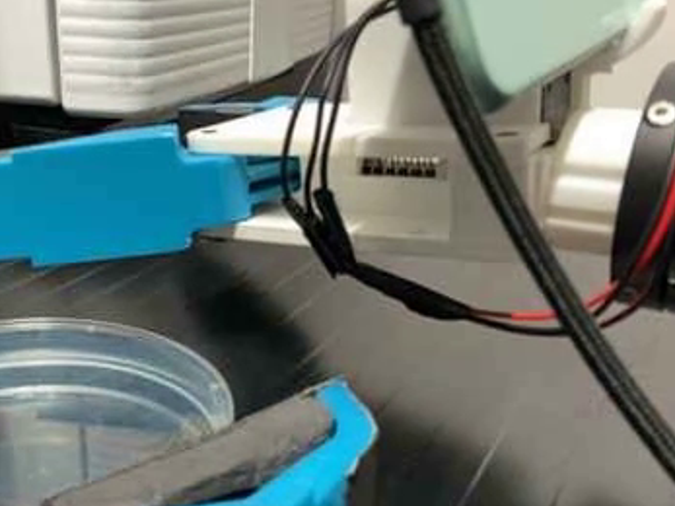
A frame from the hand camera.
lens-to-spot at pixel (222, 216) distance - 23.4 centimeters
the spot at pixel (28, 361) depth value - 21.3 centimeters
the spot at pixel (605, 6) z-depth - 20.0 centimeters
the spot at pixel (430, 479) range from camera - 19.9 centimeters
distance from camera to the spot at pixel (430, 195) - 22.3 centimeters
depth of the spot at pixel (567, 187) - 20.3 centimeters
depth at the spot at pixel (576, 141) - 20.5 centimeters
